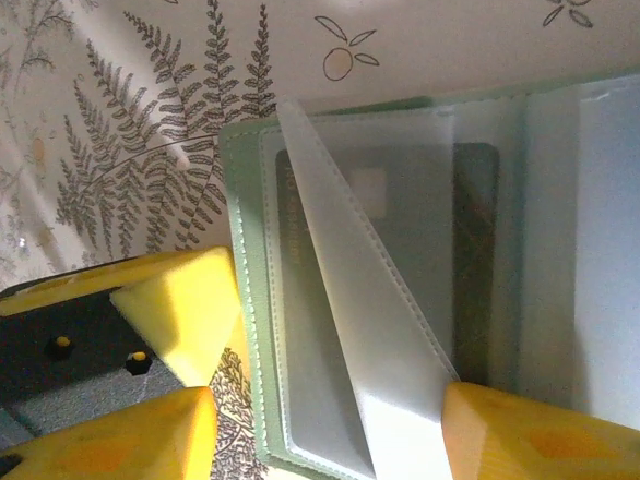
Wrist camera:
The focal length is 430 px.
What distance separates the dark card at (476, 258) from the camera, in centimeters? No need to be exact. Number only.
Answer: 9
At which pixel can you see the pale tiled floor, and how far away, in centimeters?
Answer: Not visible
